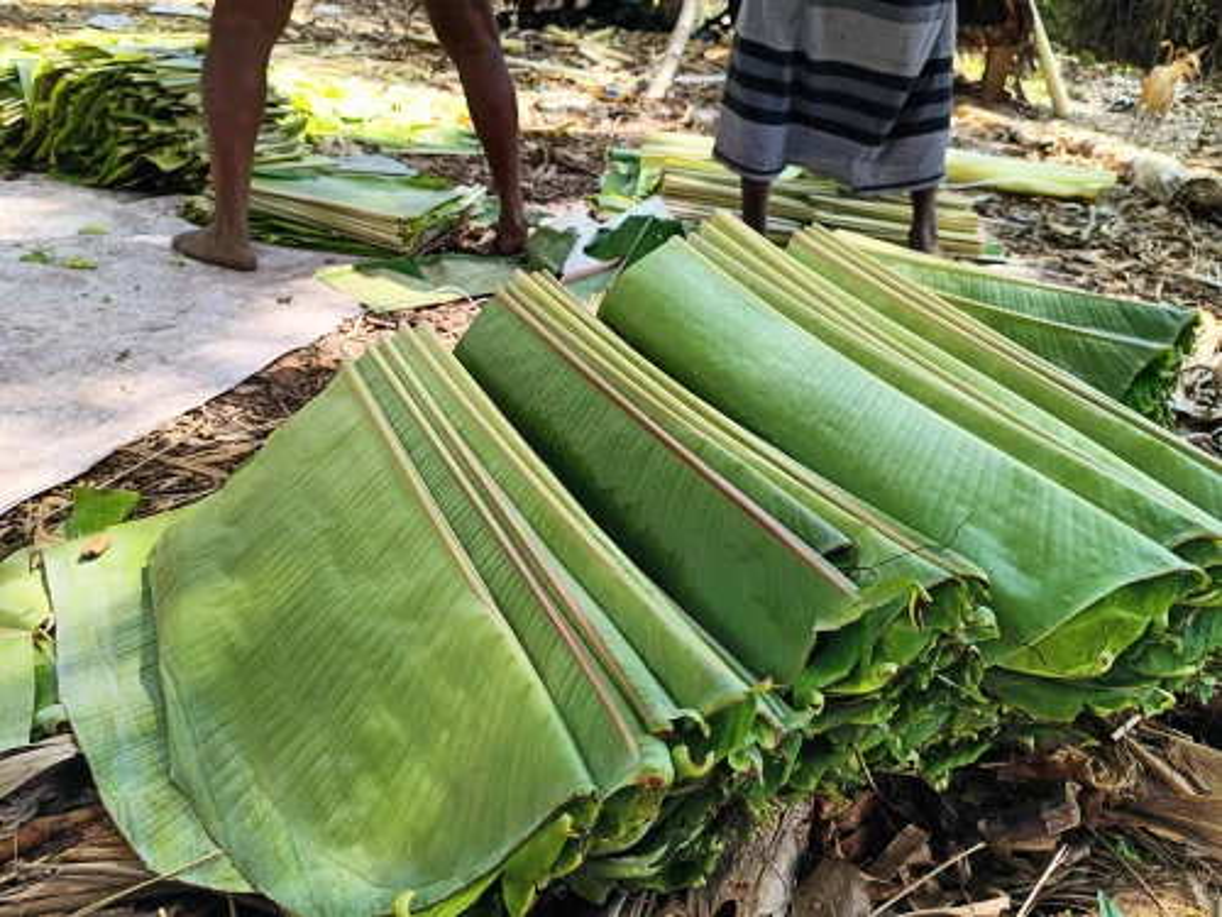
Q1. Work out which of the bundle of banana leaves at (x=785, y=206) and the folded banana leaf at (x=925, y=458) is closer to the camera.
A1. The folded banana leaf.

